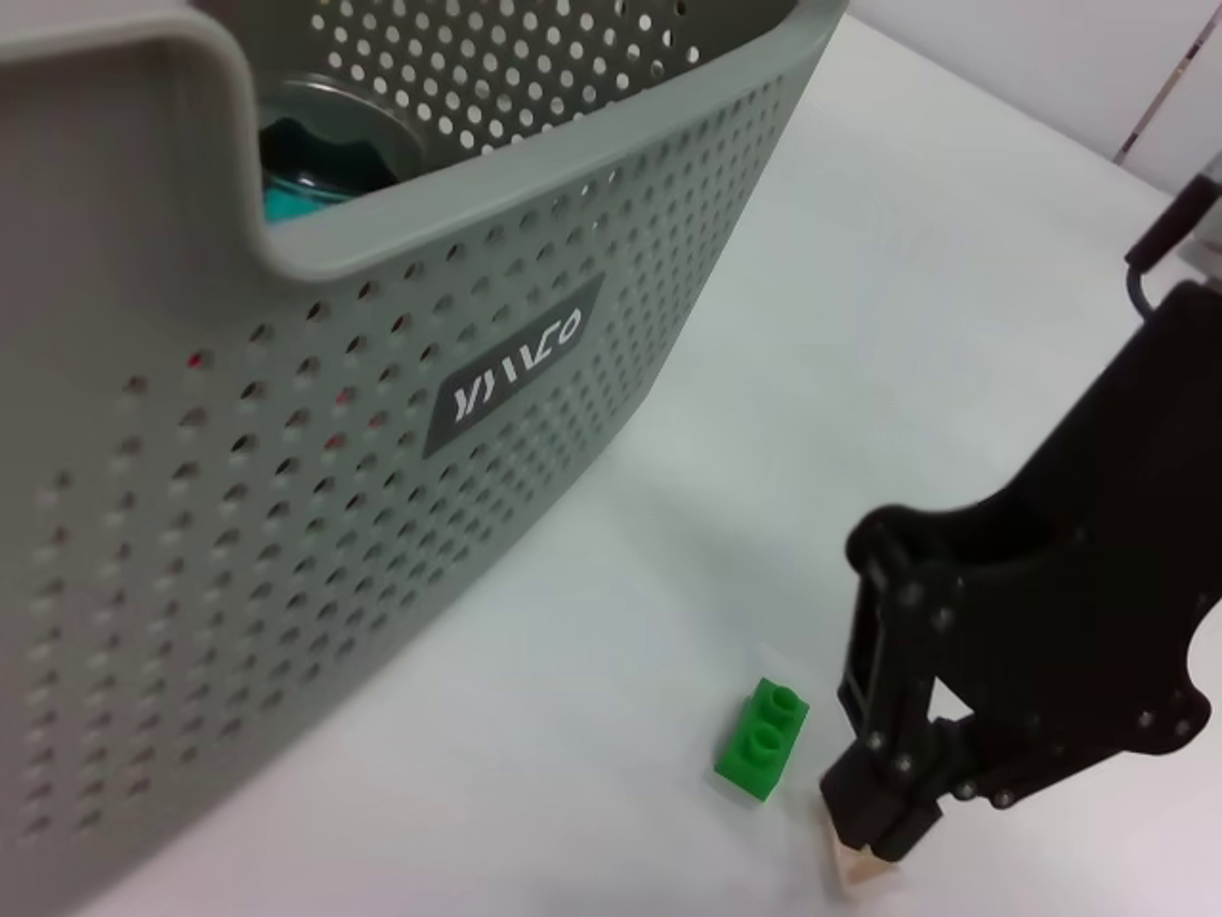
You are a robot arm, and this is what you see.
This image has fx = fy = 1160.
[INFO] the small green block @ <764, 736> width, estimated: 0.016 metres
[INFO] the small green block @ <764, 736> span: 0.031 metres
